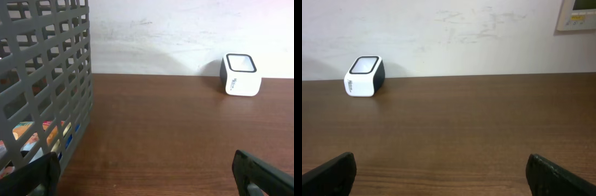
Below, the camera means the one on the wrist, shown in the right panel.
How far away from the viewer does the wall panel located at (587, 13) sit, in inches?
Approximately 20.8 in.

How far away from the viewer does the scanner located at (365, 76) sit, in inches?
Approximately 19.8 in.

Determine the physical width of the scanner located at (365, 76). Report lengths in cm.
Approximately 12.1 cm.

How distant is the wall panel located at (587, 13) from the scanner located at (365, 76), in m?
Approximately 0.684 m.

